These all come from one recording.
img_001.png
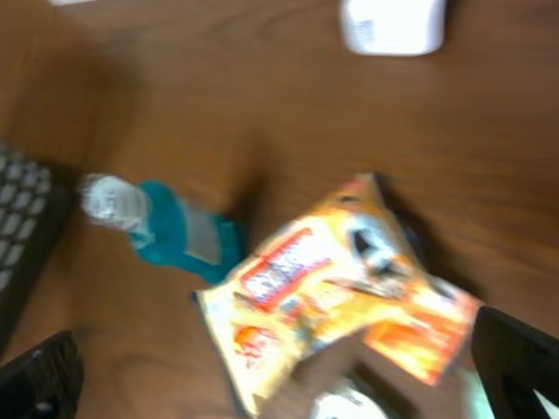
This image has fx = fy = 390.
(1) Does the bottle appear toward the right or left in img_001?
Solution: left
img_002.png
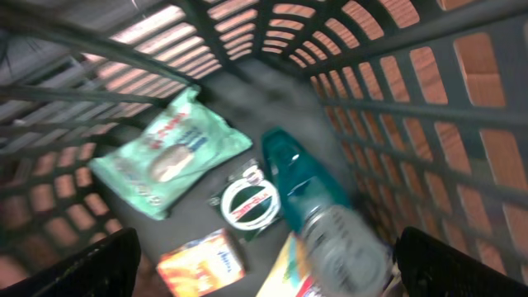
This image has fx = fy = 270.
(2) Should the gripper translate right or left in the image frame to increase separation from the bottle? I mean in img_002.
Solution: left
